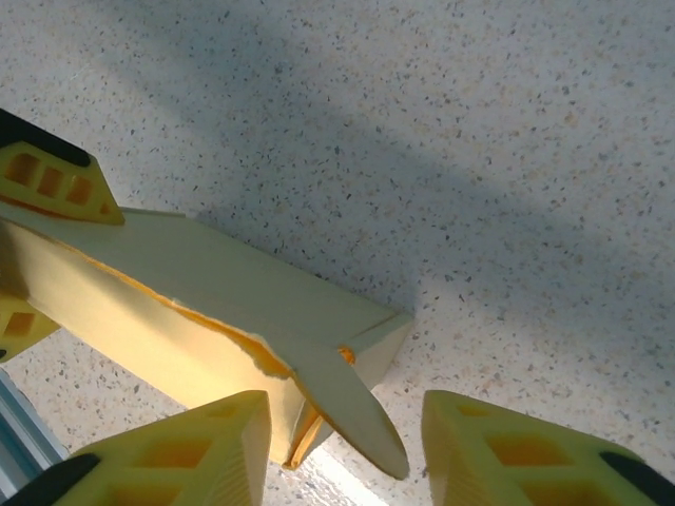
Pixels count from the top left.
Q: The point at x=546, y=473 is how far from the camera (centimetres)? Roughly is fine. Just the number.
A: 6
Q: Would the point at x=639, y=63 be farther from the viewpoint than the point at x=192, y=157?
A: no
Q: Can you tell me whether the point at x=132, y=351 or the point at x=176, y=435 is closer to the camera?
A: point at x=176, y=435
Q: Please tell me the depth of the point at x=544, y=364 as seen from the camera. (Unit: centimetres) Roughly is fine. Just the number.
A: 19
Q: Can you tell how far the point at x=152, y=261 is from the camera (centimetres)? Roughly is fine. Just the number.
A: 15
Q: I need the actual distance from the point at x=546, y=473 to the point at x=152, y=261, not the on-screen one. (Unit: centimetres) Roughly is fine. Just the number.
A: 14
